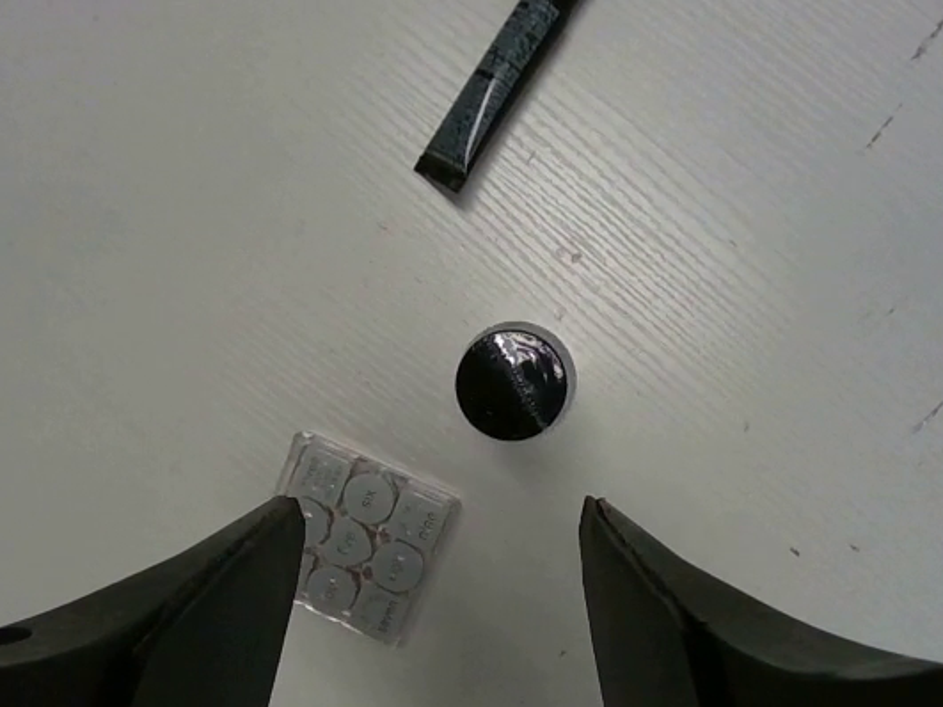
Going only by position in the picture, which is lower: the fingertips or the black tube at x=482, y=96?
the fingertips
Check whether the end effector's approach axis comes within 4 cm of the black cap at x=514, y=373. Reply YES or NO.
YES
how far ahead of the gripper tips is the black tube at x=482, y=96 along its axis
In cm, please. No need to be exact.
17 cm
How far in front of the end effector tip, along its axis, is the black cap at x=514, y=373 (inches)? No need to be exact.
2 in
